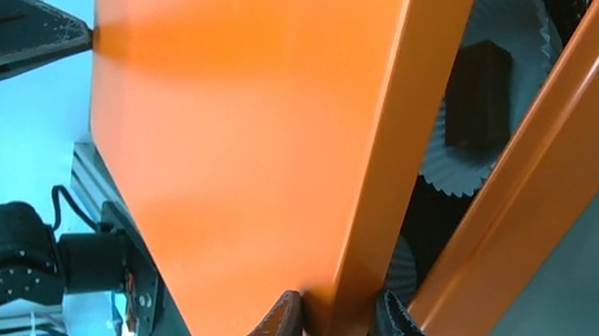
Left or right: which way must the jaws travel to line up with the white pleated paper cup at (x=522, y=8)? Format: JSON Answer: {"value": "right"}
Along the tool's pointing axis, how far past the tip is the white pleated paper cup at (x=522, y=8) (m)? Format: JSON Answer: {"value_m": 0.069}
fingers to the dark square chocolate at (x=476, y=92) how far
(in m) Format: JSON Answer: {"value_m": 0.082}
